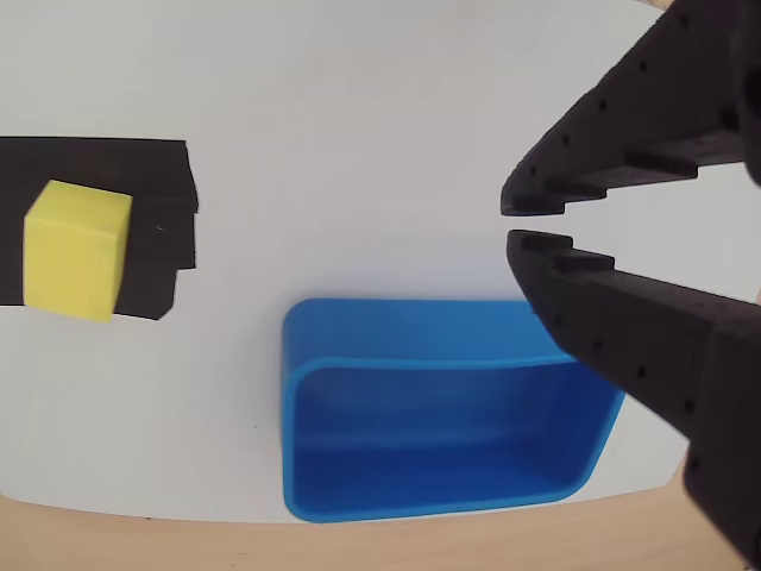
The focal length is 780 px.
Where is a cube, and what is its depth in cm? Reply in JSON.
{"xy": [75, 225], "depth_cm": 30.3}
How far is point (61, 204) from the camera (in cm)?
30.8
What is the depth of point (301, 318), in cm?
36.3
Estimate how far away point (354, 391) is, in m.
0.42
